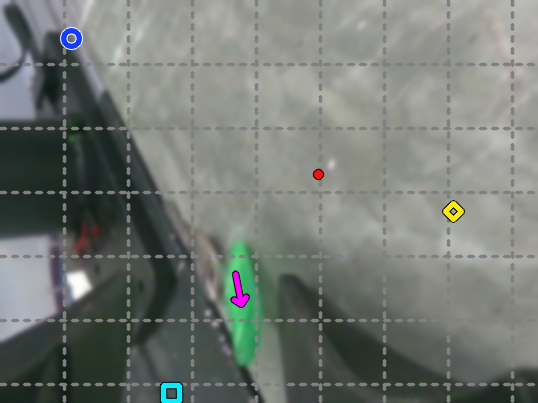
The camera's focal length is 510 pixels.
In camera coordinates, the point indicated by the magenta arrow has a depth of 16.0 centimetres.
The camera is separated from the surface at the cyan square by 22.3 centimetres.
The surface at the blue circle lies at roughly 30.5 centimetres from the camera.
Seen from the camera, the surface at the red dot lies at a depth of 14.4 centimetres.
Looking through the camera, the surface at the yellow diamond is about 11.3 centimetres away.
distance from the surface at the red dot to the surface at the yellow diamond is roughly 4.2 centimetres
